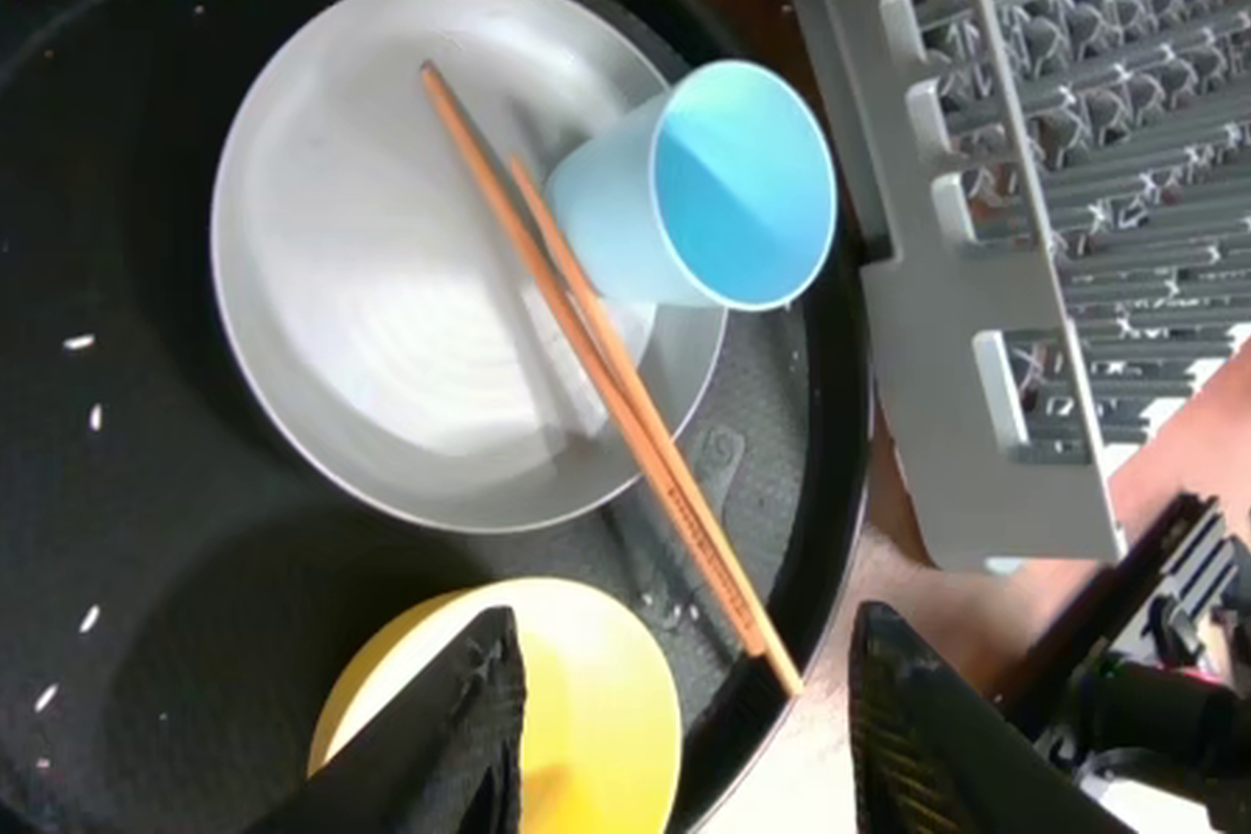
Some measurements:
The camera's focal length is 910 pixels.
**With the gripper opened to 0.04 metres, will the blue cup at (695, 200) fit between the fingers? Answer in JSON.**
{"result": false}

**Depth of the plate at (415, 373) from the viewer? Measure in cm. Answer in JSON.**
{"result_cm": 30.2}

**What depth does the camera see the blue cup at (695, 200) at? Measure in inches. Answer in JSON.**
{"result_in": 12.2}

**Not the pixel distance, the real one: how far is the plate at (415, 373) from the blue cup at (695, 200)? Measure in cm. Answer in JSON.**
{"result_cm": 11.0}

